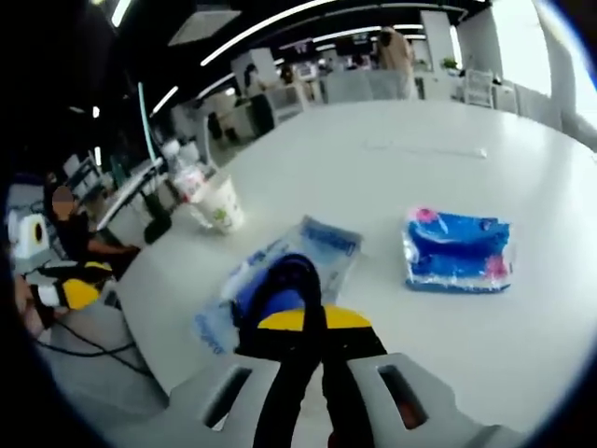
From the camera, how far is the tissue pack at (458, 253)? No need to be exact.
6 inches

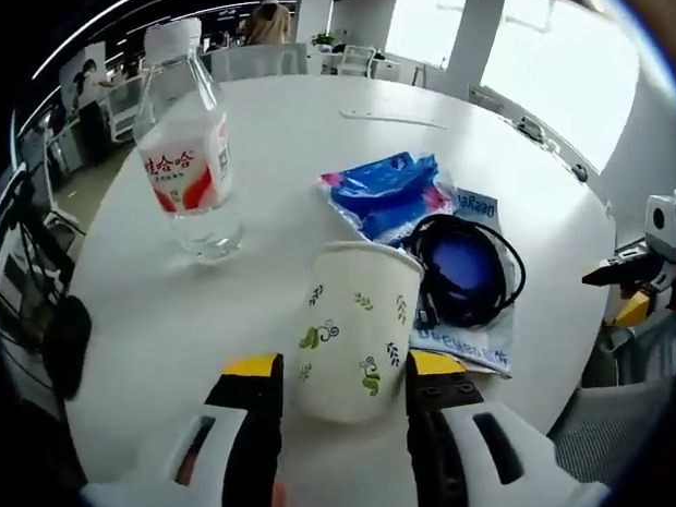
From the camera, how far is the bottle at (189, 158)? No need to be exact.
4 inches

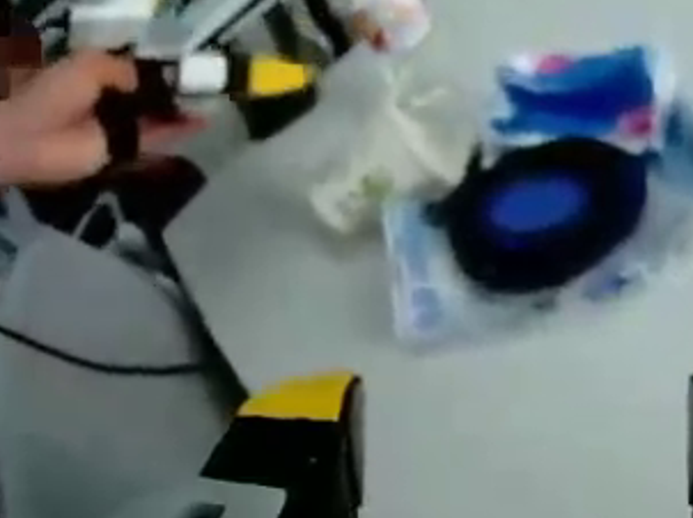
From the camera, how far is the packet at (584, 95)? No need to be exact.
11 inches

